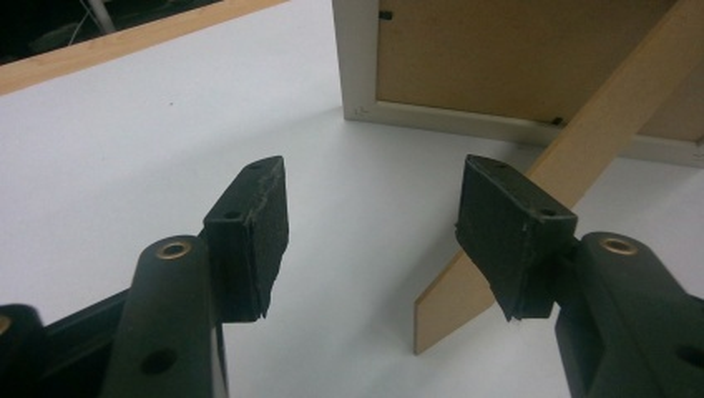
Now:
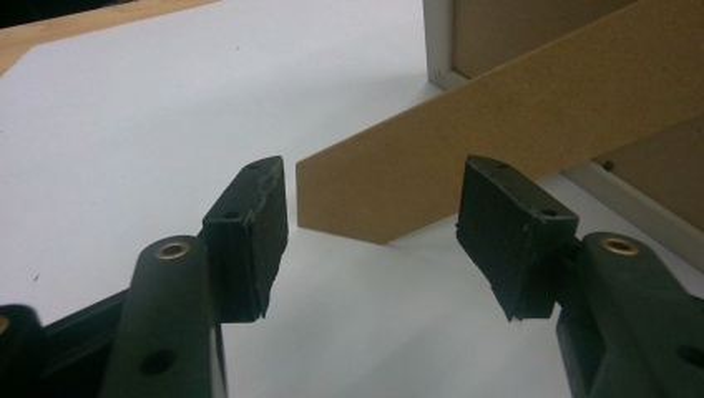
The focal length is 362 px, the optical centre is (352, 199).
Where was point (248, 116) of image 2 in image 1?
[182, 191]
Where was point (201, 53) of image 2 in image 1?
[129, 114]
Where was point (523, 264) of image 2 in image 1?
on the gripper
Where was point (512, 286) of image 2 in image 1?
on the gripper
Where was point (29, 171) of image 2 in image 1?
out of view
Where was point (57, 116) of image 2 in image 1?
out of view
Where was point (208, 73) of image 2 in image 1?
[136, 139]
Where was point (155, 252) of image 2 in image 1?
on the gripper
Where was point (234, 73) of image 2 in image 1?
[167, 136]
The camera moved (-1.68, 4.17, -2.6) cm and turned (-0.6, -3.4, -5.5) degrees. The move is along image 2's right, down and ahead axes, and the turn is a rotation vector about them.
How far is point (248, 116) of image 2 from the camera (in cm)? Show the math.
Match in image 1: (182, 191)
Lens distortion: small
Corrected for the turn = (182, 191) rotated by (0.6, 3.4, 5.5) degrees = (209, 173)
Disparity in y = 173 − 116 = 57 px
Pixels from centre = 173 − 199 = -26 px
Depth = (focal length × move down − pixels from centre × move ahead) ÷ disparity = (362 × 4.17 − (-26) × (-2.6)) ÷ 57 = (1509.54 − 67.6) ÷ 57 = 1441.94 ÷ 57 = 25.3 cm
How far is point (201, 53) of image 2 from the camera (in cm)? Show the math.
Match in image 1: (129, 114)
Lens distortion: small
Corrected for the turn = (129, 114) rotated by (0.6, 3.4, 5.5) degrees = (166, 94)
Disparity in y = 94 − 53 = 41 px
Pixels from centre = 94 − 199 = -105 px
Depth = (focal length × move down − pixels from centre × move ahead) ÷ disparity = (362 × 4.17 − (-105) × (-2.6)) ÷ 41 = (1509.54 − 273) ÷ 41 = 1236.54 ÷ 41 = 30.2 cm
